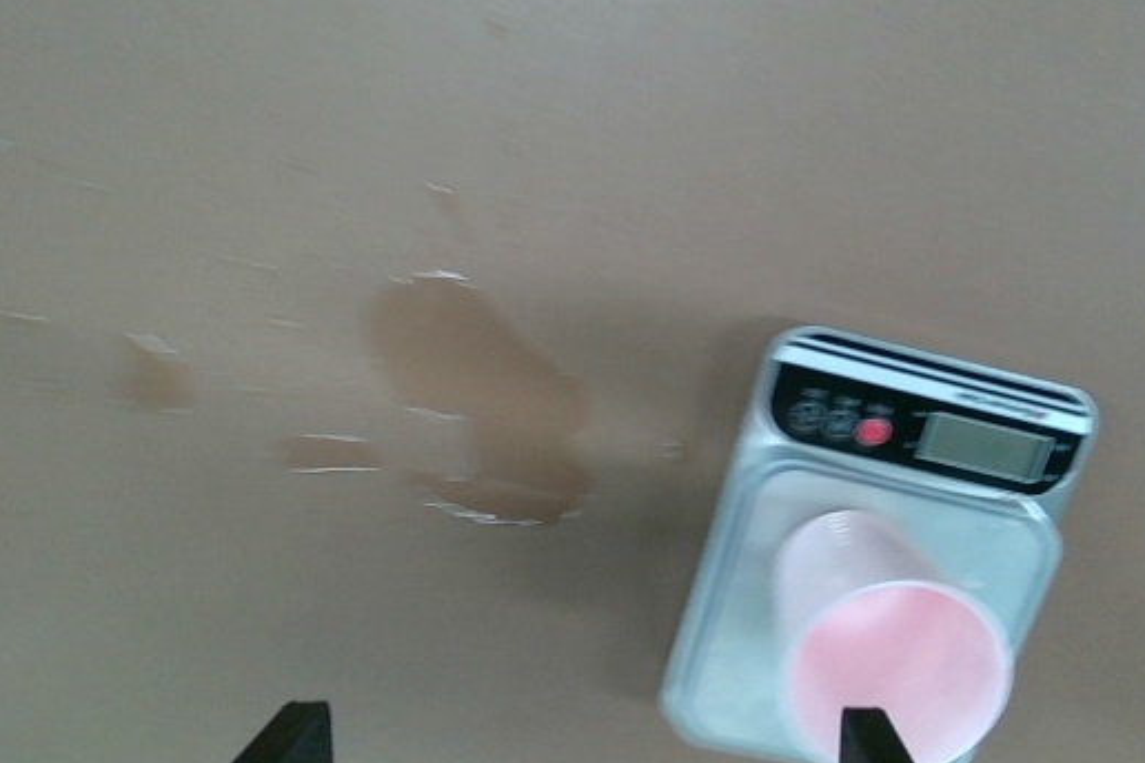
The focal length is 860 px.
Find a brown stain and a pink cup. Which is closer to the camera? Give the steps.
Brown stain: pixel (160, 380), depth: about 37.2 cm
Pink cup: pixel (930, 668), depth: about 30.4 cm
Depths: 30.4 < 37.2
Answer: pink cup
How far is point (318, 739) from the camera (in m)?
0.15
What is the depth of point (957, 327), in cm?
37.4
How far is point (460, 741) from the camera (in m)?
0.44
